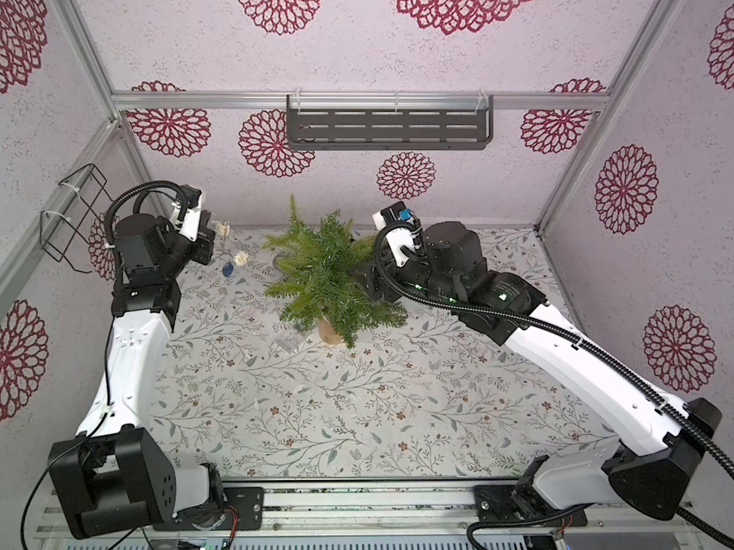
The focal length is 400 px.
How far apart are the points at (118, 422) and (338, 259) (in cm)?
45.2
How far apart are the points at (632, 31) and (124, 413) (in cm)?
116.8
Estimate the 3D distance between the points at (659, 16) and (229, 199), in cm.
109.5
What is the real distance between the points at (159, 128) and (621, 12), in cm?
107.6
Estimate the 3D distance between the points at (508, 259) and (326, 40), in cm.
76.6
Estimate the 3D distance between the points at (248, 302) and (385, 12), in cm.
75.1
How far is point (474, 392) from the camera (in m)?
0.908
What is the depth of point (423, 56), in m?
0.886
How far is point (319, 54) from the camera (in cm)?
88.0
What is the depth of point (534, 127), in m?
1.030
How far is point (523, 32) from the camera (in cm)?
84.8
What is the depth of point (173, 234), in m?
0.642
